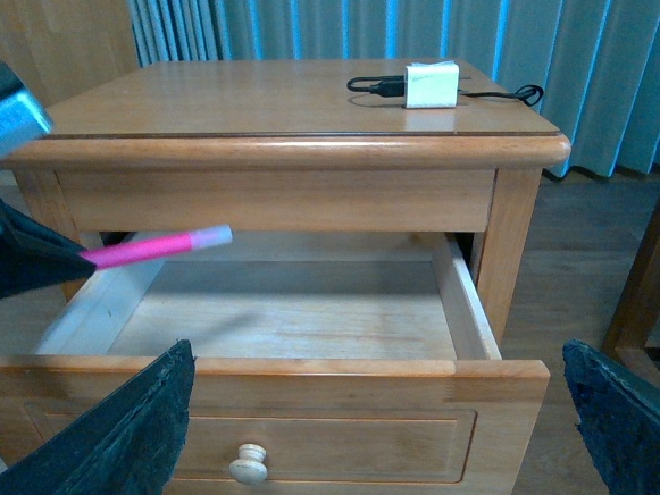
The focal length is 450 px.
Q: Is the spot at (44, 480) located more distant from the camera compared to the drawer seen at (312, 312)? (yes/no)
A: no
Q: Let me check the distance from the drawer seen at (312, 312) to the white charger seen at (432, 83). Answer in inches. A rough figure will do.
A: 10 in
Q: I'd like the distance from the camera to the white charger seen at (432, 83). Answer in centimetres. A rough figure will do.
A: 42 cm
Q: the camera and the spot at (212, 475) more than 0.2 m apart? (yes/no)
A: yes
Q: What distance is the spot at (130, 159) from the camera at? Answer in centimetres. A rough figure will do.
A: 37 cm
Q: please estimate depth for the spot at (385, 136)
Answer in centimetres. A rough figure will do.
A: 36 cm
